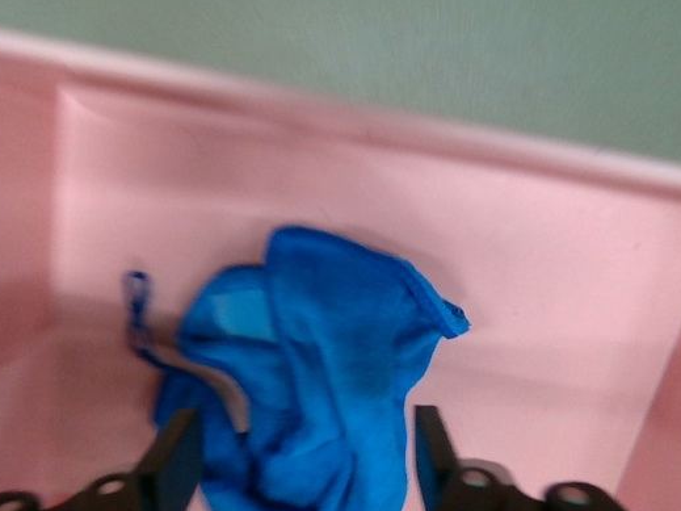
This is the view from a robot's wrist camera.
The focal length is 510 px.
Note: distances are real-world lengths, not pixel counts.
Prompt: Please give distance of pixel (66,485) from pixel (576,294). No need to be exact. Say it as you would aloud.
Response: Twenty-eight centimetres.

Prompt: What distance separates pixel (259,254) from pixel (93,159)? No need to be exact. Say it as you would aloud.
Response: Eight centimetres.

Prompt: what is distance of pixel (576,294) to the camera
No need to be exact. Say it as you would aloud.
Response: Twenty-four centimetres.

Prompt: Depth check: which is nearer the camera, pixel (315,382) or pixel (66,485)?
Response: Pixel (315,382).

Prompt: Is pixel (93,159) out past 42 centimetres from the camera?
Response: No.

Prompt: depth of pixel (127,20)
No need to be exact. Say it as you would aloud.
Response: Twenty-one centimetres.

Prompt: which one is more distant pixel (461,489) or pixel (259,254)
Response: Pixel (259,254).

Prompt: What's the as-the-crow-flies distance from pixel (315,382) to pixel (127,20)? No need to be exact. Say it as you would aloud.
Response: Seventeen centimetres.

